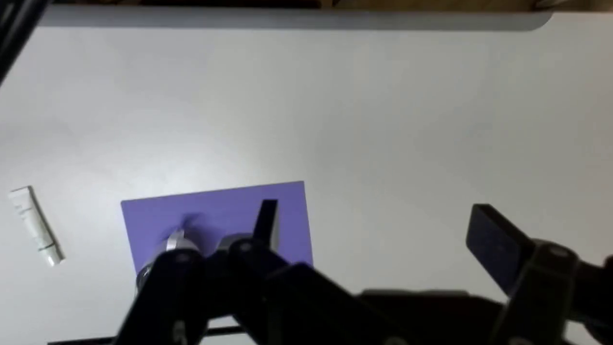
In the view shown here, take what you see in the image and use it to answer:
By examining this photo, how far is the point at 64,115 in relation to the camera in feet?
1.901

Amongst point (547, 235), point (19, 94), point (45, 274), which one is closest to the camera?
point (19, 94)

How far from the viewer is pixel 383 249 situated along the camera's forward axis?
2.323ft

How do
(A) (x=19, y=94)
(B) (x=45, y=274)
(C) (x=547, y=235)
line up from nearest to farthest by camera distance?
1. (A) (x=19, y=94)
2. (B) (x=45, y=274)
3. (C) (x=547, y=235)

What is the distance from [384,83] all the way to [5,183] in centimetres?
66.5

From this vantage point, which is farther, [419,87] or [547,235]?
[547,235]

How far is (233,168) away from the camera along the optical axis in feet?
2.077

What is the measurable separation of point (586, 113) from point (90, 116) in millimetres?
915

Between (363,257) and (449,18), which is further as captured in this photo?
(363,257)

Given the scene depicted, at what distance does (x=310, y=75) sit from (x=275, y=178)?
0.633 ft

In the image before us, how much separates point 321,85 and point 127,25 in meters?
0.324

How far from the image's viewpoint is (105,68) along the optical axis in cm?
57.2

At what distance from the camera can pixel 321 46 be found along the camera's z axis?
60.8 cm

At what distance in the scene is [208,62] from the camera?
0.590 meters

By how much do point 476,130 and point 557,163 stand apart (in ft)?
0.644

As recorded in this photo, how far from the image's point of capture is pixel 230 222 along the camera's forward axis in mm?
653

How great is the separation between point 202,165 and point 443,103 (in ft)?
1.491

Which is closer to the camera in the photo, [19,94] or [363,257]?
[19,94]

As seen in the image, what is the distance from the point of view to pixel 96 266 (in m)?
0.642

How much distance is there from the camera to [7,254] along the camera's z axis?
61.8 cm

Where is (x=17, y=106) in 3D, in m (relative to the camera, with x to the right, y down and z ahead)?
(-0.459, -0.105, 0.568)

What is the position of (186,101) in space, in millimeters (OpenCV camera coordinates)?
(-201, -120, 598)

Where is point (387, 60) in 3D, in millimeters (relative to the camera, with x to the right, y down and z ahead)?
(144, -198, 628)
